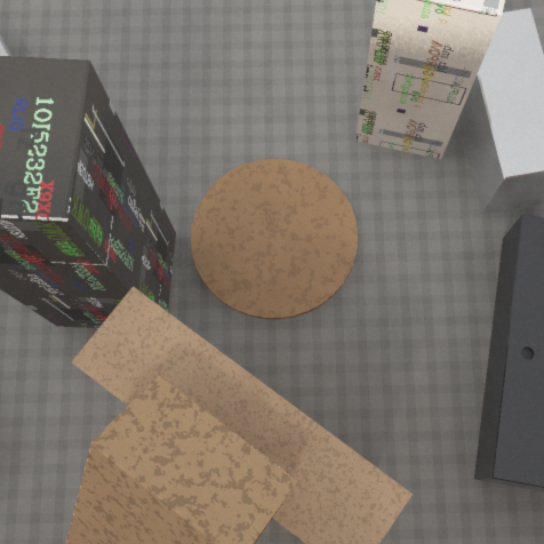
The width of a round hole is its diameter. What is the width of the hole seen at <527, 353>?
~6 millimetres.
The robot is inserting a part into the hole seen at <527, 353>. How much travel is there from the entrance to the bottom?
~4 millimetres.
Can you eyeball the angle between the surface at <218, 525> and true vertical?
~58°.
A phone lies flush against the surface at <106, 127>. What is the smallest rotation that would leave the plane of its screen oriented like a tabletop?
~90°.
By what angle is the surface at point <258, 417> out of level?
~0°.
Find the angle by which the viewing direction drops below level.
~75°.
